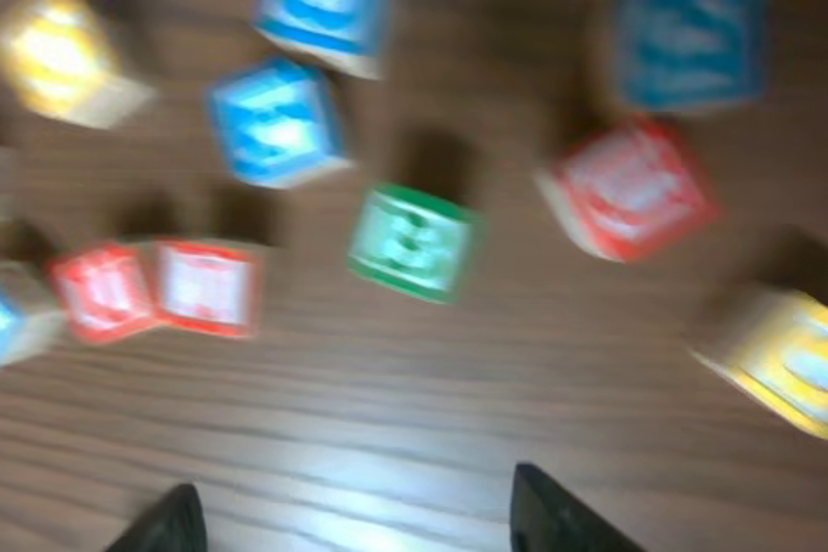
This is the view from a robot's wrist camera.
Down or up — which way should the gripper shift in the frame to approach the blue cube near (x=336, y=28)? Up
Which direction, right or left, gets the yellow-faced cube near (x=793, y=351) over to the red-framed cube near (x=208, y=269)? Left
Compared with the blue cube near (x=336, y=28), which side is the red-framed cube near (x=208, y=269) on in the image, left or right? Left
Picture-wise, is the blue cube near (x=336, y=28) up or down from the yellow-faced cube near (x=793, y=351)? Up
